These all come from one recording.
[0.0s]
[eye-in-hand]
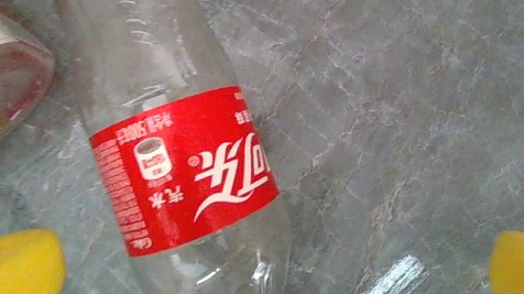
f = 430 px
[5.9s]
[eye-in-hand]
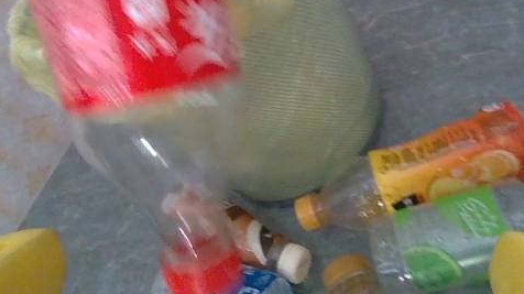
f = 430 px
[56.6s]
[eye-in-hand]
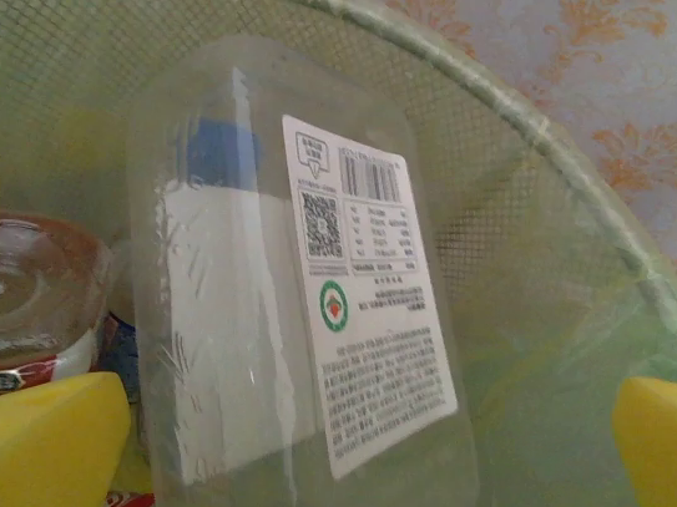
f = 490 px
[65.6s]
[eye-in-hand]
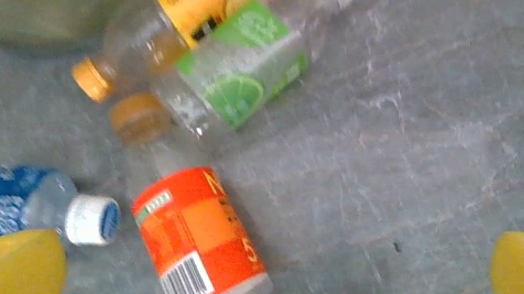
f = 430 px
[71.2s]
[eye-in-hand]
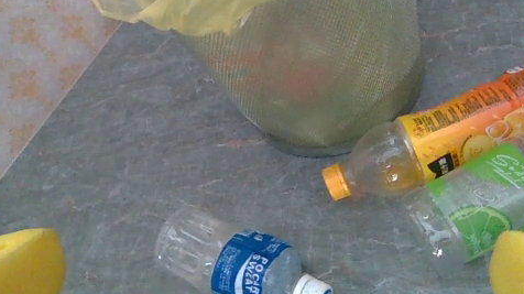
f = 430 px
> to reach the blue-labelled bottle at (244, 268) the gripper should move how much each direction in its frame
Measured from the fingertips in the gripper frame, the blue-labelled bottle at (244, 268) lies 2.5 centimeters to the left, 20.1 centimeters down and 17.2 centimeters forward.
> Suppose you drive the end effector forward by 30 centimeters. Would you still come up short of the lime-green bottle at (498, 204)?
no
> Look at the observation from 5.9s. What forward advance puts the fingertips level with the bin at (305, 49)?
Counting only the direction the gripper points, the bin at (305, 49) is ahead of the jaw tips by 23.2 centimeters.
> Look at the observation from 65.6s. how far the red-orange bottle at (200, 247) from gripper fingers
The red-orange bottle at (200, 247) is located 16.5 centimeters from the end effector's fingertips.
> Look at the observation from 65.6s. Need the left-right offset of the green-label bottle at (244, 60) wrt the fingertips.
The side offset from the fingertips to the green-label bottle at (244, 60) works out to 2.1 centimeters to the left.
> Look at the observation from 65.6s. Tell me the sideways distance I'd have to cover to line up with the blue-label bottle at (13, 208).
The lateral move that lines the hand up with the blue-label bottle at (13, 208) is 16.2 centimeters to the left.
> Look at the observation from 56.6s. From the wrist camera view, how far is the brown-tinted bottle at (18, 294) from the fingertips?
The gap from the gripper tips to the brown-tinted bottle at (18, 294) is around 13.4 centimeters.
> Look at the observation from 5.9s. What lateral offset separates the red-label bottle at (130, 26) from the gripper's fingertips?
The side offset from the fingertips to the red-label bottle at (130, 26) works out to 4.5 centimeters to the left.
